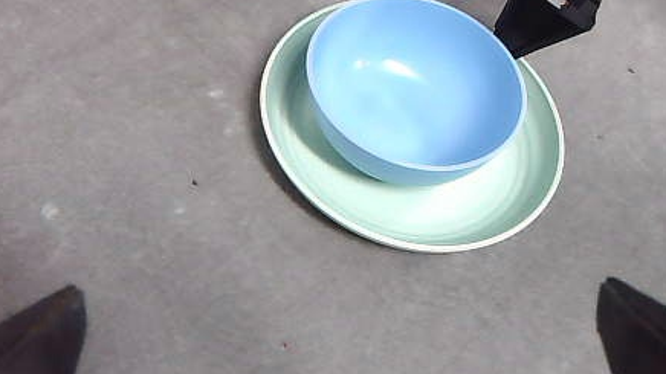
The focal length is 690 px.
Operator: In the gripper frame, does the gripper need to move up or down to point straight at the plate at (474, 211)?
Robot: down
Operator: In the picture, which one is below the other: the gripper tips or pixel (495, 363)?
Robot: pixel (495, 363)
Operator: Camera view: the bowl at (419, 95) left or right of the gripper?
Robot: right
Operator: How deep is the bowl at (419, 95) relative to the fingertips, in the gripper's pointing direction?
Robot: 34.9 centimetres
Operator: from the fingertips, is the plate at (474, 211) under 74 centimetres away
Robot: yes
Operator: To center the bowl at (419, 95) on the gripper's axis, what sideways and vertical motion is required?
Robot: right: 5.0 centimetres, down: 6.9 centimetres
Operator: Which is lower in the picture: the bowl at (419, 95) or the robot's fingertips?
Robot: the robot's fingertips
